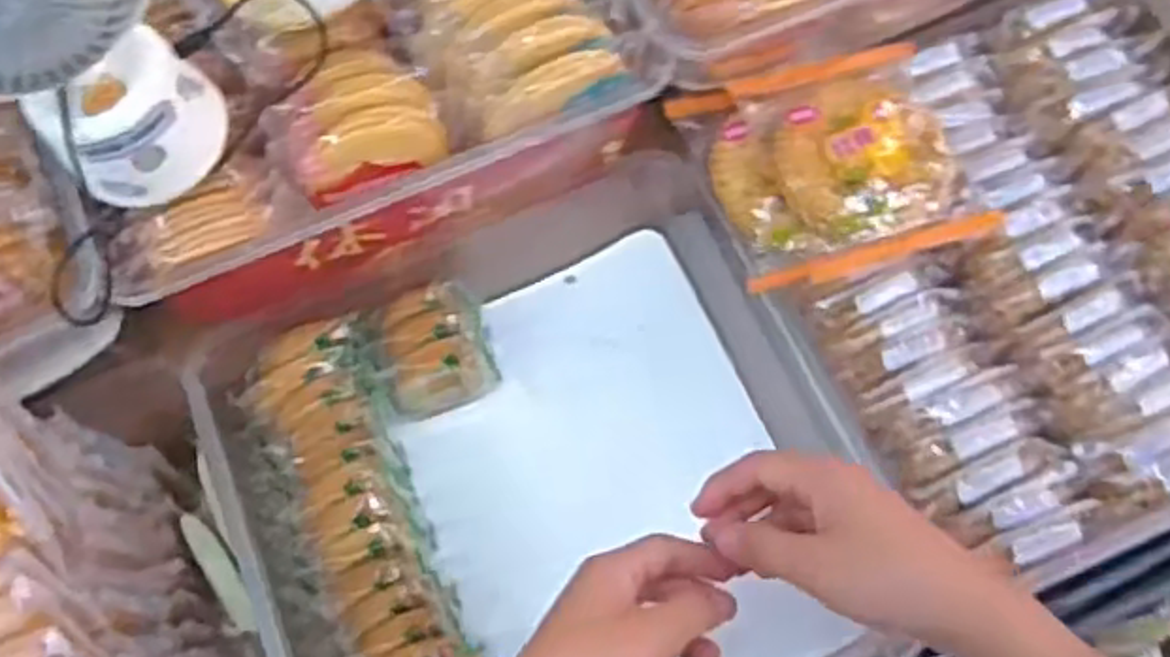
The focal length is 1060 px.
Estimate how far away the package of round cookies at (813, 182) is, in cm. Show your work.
Endpoints: (666, 105), (999, 227)
Real size ~ 19.6 cm
Size in pixels = sqrt((999 - 666)**2 + (227 - 105)**2) = 355 px
Depth = focal length * real size / size in pixels = 1060 * 19.6 / 355 = 58.5 cm
